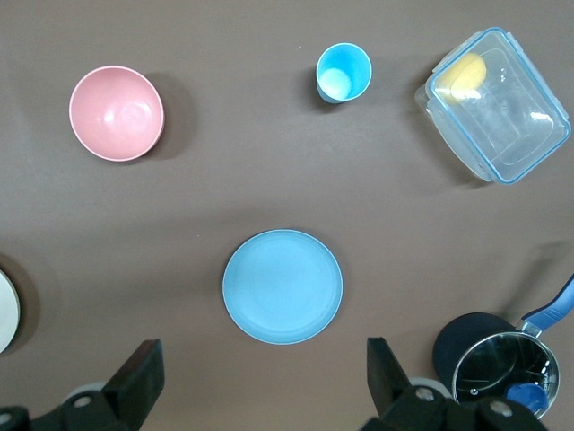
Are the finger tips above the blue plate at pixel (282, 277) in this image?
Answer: No.
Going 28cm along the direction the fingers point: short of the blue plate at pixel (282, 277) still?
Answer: Yes.
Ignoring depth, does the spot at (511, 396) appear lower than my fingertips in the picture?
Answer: Yes.
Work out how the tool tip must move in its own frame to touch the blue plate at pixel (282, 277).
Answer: 0.2cm to the right; 9.4cm down; 42.4cm forward.
